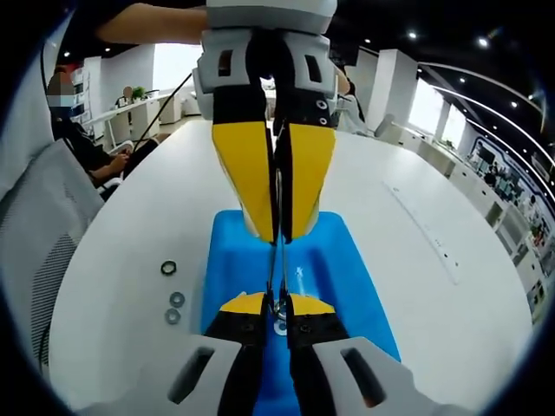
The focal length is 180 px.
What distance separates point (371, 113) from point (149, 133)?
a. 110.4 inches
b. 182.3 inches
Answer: b.
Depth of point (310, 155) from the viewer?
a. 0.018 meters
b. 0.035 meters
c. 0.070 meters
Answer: c.
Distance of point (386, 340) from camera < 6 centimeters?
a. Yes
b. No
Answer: b.
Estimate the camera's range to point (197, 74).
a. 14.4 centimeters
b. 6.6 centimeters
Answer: b.
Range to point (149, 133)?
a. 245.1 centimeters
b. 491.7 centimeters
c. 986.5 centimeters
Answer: a.
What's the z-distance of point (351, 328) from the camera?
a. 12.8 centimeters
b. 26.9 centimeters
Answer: a.
